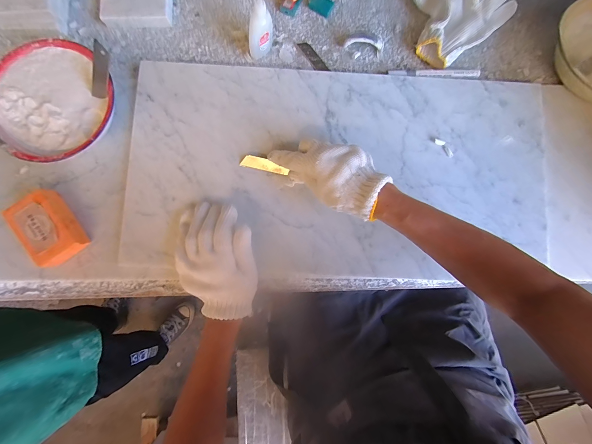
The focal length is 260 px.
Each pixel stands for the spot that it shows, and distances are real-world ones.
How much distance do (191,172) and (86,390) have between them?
2.218ft

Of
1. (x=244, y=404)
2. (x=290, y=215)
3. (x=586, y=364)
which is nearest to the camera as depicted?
(x=586, y=364)

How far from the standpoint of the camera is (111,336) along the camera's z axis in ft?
2.684

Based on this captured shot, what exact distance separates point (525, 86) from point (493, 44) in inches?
4.09

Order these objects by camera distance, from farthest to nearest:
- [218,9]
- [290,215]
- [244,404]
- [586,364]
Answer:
[244,404] > [218,9] > [290,215] > [586,364]

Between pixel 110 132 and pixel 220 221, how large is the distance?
0.778 ft

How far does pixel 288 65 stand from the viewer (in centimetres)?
41.8

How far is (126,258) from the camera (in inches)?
14.09

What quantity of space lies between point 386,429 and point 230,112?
0.478 m

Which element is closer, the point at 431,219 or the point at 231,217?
the point at 431,219

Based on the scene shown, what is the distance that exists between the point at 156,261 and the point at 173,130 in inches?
7.55

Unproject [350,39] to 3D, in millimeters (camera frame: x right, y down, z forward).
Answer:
(89, -294, 412)

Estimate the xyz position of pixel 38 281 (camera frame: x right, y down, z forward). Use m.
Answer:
(-0.372, 0.086, 0.368)

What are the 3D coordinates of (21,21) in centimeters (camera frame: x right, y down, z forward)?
(-42.5, -31.0, 39.4)

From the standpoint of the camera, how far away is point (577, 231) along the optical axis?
15.45 inches

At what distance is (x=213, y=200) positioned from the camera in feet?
1.190

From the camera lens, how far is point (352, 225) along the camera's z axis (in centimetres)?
37.1

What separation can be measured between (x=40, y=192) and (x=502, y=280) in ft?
1.884

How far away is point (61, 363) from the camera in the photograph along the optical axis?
591 millimetres

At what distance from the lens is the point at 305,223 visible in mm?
368

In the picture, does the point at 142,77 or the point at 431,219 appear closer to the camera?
the point at 431,219

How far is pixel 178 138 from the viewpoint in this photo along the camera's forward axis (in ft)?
1.235

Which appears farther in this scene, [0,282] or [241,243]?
[0,282]
